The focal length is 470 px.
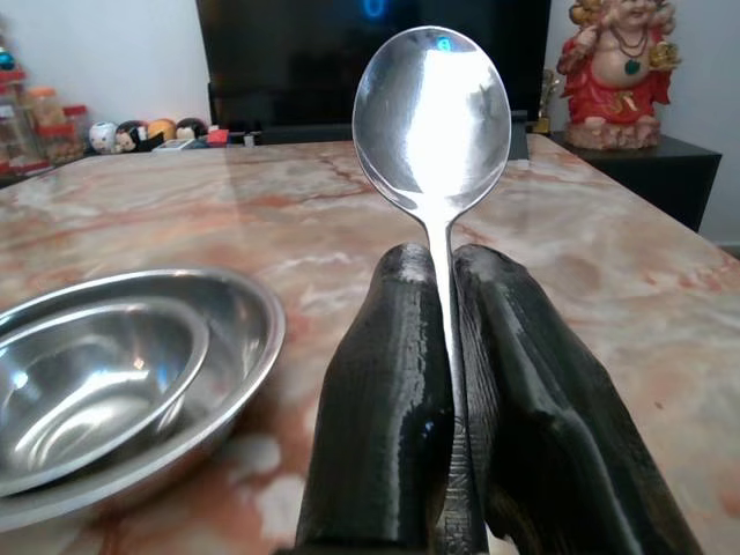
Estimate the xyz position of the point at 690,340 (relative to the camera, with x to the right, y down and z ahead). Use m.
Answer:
(0.185, 0.039, 0.268)

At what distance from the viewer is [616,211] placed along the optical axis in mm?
465

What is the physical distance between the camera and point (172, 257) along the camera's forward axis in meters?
0.420

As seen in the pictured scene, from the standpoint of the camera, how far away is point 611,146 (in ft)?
4.562

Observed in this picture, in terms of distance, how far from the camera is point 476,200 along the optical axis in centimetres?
12.1

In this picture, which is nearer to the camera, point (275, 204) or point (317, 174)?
point (275, 204)

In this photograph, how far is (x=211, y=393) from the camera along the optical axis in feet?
0.704

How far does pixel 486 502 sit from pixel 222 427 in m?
0.133

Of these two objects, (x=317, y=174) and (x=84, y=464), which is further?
(x=317, y=174)

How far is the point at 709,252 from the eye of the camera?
37.0 centimetres

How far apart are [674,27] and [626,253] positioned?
1.536 meters

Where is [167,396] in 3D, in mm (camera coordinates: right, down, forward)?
(-79, 49, 185)

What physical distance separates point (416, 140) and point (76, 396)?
205 millimetres

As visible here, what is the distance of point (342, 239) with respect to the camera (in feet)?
1.421

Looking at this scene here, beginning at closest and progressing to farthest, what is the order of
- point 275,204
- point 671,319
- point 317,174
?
1. point 671,319
2. point 275,204
3. point 317,174

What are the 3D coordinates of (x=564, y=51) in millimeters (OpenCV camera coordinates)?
(585, -658, 1393)

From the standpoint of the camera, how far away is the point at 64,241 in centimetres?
48.0

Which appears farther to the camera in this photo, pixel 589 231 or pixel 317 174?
pixel 317 174

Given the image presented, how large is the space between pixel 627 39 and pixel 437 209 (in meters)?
1.545

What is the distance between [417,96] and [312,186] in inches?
19.28

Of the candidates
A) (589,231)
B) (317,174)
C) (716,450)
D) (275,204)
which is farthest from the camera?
(317,174)

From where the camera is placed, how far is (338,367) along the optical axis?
0.216ft

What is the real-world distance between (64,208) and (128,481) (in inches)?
21.92
